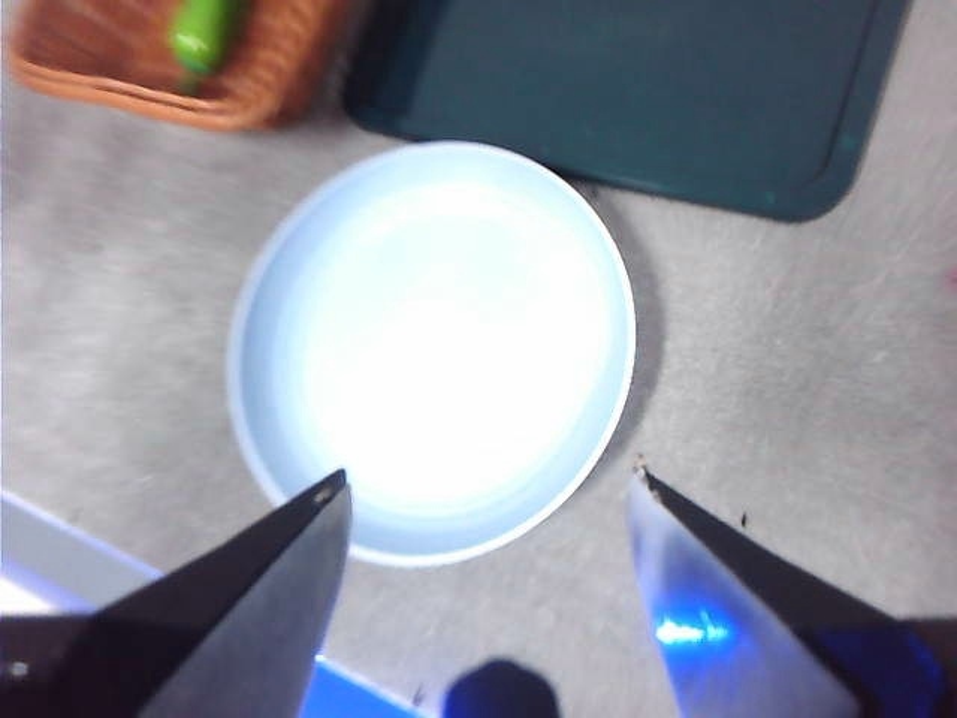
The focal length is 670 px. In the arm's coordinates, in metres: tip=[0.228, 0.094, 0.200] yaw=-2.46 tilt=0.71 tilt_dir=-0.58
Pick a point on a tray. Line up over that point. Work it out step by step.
Tray: pixel (628, 90)
Going straight down, the gripper lands at: (594, 545)
Gap right in the image ≈ 0.026 m
Gap up in the image ≈ 0.215 m
Image right, in the arm's axes = (cos(yaw), sin(yaw)) = (cos(-2.46), sin(-2.46)) = (-0.777, -0.630)
Image up, in the arm's axes = (-sin(yaw), cos(yaw)) = (0.630, -0.777)
Move = gap right × image right + gap up × image up = 0.026 × (-0.777, -0.630) + 0.215 × (0.630, -0.777) = (0.115, -0.183) m
Target = tip + move = (0.228, 0.094) + (0.115, -0.183) = (0.343, -0.089) m
Distance to move = √(0.115² + (-0.183)²) = 0.216 m
Lined up before moving (within 0.02 m)? 0.216 ≥ 0.02, so no
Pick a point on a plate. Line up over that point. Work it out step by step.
Plate: pixel (269, 434)
Going straight down, the gripper lands at: (594, 545)
Gap right in the image ≈ -0.162 m
Gap up in the image ≈ 0.053 m
Image right, in the arm's axes = (cos(yaw), sin(yaw)) = (cos(-2.46), sin(-2.46)) = (-0.777, -0.630)
Image up, in the arm's axes = (-sin(yaw), cos(yaw)) = (0.630, -0.777)
Move = gap right × image right + gap up × image up = -0.162 × (-0.777, -0.630) + 0.053 × (0.630, -0.777) = (0.159, 0.061) m
Target = tip + move = (0.228, 0.094) + (0.159, 0.061) = (0.387, 0.155) m
Distance to move = √(0.159² + 0.061²) = 0.170 m
Lined up before moving (within 0.02 m)? 0.170 ≥ 0.02, so no
